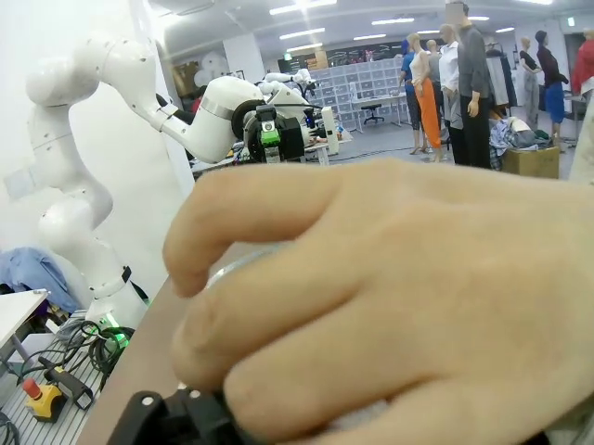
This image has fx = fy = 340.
Of pixel (298, 292) and pixel (15, 357), the shallower in depth is pixel (298, 292).
Pixel (481, 133) lies at roughly 2.7 metres from the camera.
Of the two, pixel (187, 98) and pixel (100, 165), the farther is pixel (187, 98).
The camera sees pixel (13, 208) at a depth of 1.9 metres.
Pixel (575, 133) lies at roughly 3.7 metres from the camera.
The 3D distance between pixel (481, 133) and pixel (100, 165) comes to 3.0 metres.
The segment joining pixel (187, 98) and pixel (298, 292) has a length of 5.8 metres.
